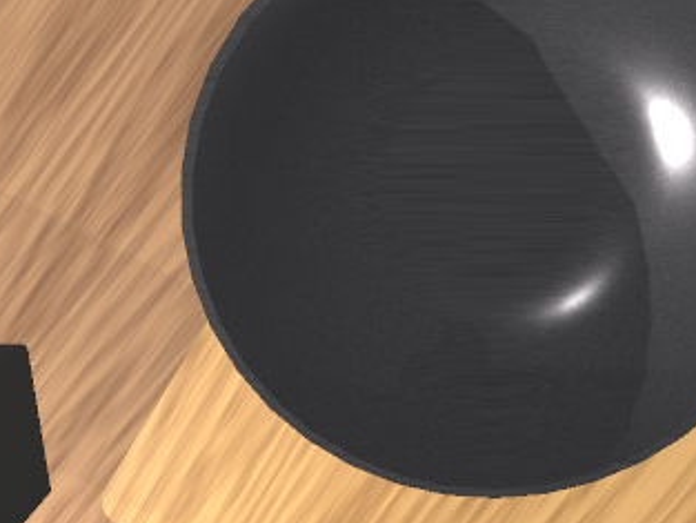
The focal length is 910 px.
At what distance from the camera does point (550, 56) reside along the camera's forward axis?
0.27m

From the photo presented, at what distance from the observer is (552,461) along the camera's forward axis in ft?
0.87

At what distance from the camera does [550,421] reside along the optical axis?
0.907 feet

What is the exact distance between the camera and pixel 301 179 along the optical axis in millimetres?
278

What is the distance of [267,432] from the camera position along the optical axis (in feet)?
1.06

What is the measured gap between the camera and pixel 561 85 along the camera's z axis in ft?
0.89

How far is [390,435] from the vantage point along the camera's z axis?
275mm

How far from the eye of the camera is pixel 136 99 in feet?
0.96

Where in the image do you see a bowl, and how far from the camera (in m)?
[496,192], 0.284 m
